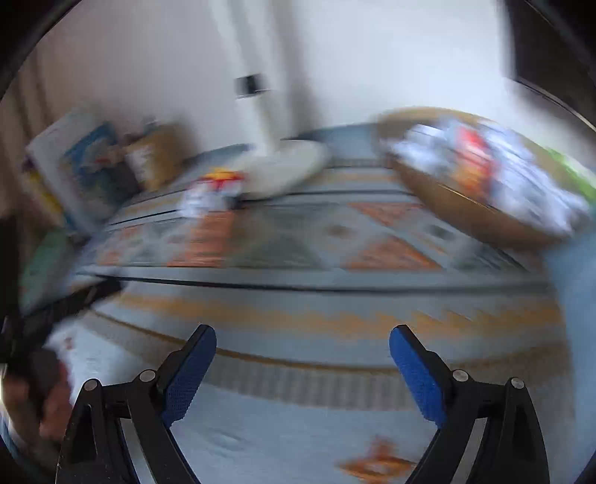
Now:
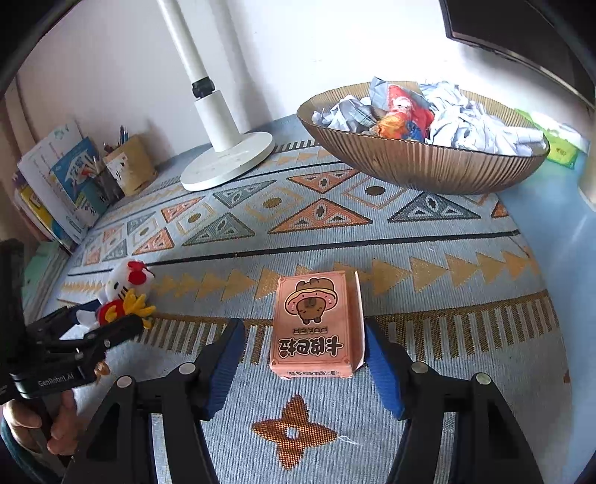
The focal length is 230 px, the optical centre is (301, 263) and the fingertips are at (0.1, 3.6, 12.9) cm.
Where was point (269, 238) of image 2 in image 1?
[338, 272]
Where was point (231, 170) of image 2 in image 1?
[280, 182]
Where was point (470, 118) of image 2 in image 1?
[532, 177]
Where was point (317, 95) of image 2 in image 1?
[381, 115]
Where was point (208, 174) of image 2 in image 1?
[253, 183]
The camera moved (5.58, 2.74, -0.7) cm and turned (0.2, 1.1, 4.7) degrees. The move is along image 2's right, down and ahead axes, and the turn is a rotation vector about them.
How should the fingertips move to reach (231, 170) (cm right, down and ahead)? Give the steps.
In image 1: (280, 182)
Lens distortion: too large to triangulate
Depth ≈ 26.5 cm
Right of the camera ≈ -8.8 cm
Down from the camera ≈ -11.7 cm
Offset = (right, down, depth) - fingertips = (-8.8, -11.7, 26.5) - (0.1, 3.6, 12.9) = (-8.9, -15.3, 13.6) cm
Between the fingers? no
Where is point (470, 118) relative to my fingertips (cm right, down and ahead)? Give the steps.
In image 1: (532, 177)
Lens distortion: too large to triangulate
Depth ≈ 12.2 cm
Right of the camera ≈ 14.1 cm
Down from the camera ≈ -12.0 cm
Offset = (right, down, depth) - fingertips = (14.1, -12.0, 12.2) - (0.1, 3.6, 12.9) = (14.0, -15.6, -0.7) cm
Between the fingers? no
